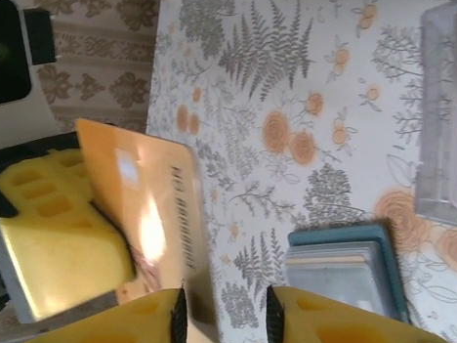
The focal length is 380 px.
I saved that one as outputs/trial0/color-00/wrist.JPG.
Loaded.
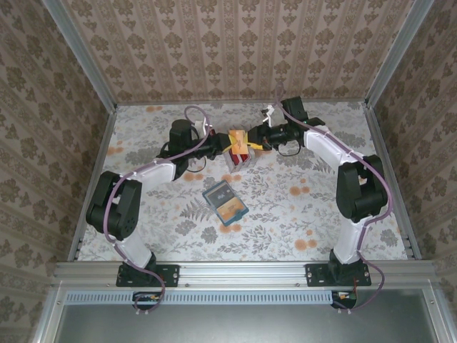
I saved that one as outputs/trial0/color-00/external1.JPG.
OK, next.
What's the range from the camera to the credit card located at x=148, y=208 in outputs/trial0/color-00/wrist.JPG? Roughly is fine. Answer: Around 9 centimeters
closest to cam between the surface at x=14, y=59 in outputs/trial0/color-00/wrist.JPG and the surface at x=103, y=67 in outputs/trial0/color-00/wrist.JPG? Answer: The surface at x=14, y=59 in outputs/trial0/color-00/wrist.JPG
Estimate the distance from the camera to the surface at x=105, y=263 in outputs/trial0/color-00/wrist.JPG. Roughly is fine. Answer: Around 11 centimeters
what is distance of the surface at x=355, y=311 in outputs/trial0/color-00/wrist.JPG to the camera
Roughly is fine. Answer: Around 8 centimeters
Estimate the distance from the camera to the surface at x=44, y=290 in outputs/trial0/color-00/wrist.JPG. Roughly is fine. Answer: Around 11 centimeters
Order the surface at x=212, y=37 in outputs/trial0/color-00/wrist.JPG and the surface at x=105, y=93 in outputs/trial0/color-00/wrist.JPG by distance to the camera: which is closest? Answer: The surface at x=212, y=37 in outputs/trial0/color-00/wrist.JPG
